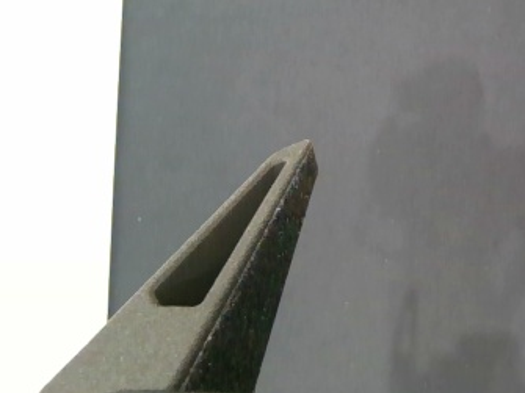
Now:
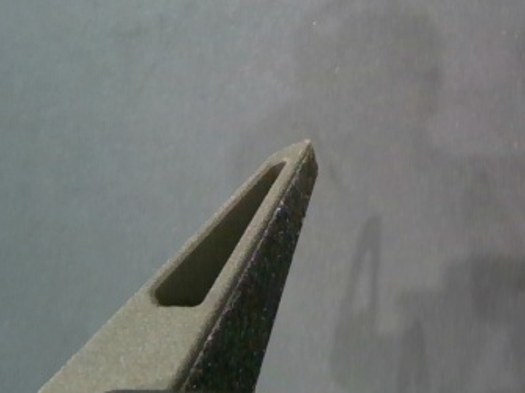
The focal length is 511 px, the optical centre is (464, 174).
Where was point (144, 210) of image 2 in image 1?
[375, 87]
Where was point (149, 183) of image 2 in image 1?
[380, 74]
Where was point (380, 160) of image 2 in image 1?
[508, 91]
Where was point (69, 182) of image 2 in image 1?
[338, 63]
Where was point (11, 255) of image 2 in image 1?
[301, 94]
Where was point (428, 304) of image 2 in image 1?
[518, 173]
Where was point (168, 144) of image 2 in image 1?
[395, 56]
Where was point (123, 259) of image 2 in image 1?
[358, 109]
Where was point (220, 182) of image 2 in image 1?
[418, 82]
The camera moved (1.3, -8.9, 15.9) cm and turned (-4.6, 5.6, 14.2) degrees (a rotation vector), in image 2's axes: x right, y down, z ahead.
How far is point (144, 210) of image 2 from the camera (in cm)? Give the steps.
Same point in image 1: (375, 87)
Lens distortion: small
Corrected for the turn = (375, 87) rotated by (4.6, -5.6, -14.2) degrees = (296, 74)
Shift in x = 296 − 144 = 152 px
Pixels from centre = 296 − 464 = -168 px
Depth = (focal length × move right − pixels from centre × move ahead) / shift = (511 × 1.3 − (-168) × 15.9) / 152 = (664.3 − (-2671.2)) / 152 = 3335.5 / 152 = 21.9 cm
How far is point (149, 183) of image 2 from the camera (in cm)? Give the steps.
Same point in image 1: (380, 74)
Lens distortion: small
Corrected for the turn = (380, 74) rotated by (4.6, -5.6, -14.2) degrees = (298, 59)
Shift in x = 298 − 149 = 149 px
Pixels from centre = 298 − 464 = -166 px
Depth = (focal length × move right − pixels from centre × move ahead) / shift = (511 × 1.3 − (-166) × 15.9) / 149 = (664.3 − (-2639.4)) / 149 = 3303.7 / 149 = 22.2 cm
